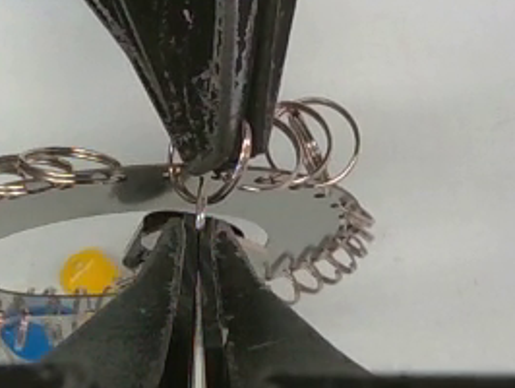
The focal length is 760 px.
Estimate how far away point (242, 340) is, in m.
0.09
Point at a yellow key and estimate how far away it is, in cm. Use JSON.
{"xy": [90, 272], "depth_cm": 33.7}
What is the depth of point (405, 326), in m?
0.38
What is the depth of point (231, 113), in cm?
15.2
